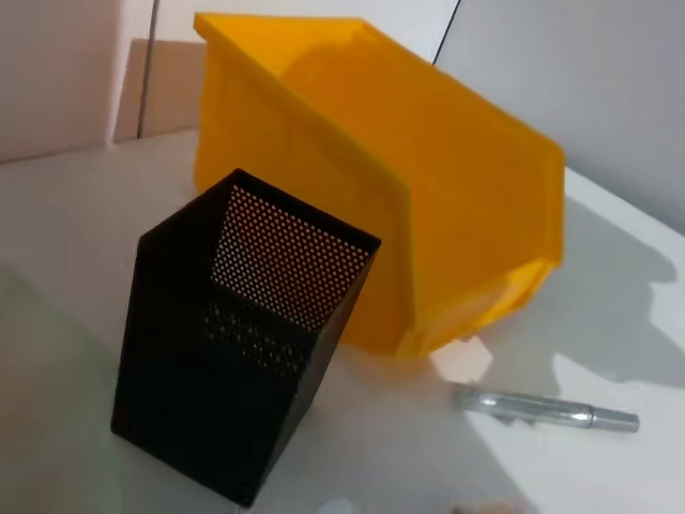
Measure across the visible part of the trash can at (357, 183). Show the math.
True size ~ 23.8 cm
Opposite edges: (202, 83), (532, 296)
Size in pixels = sqrt((532 - 202)**2 + (296 - 83)**2) = 393 px
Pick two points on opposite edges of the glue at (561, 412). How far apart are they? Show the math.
True size ~ 10.9 cm
Opposite edges: (454, 396), (639, 424)
Size in pixels = sqrt((639 - 454)**2 + (424 - 396)**2) = 187 px
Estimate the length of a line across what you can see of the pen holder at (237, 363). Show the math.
True size ~ 12.6 cm
Opposite edges: (157, 457), (288, 195)
Size in pixels = sqrt((288 - 157)**2 + (457 - 195)**2) = 293 px
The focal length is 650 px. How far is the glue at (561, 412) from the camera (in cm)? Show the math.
Distance = focal length * true size / size in pixels = 650 * 10.9 / 187 = 37.9 cm
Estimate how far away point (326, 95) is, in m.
0.47
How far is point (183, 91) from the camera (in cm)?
48.6
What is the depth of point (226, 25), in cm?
38.4
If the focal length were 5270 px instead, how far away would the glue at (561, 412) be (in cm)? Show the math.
Distance = focal length * true size / size in pixels = 5270 * 10.9 / 187 = 307.2 cm
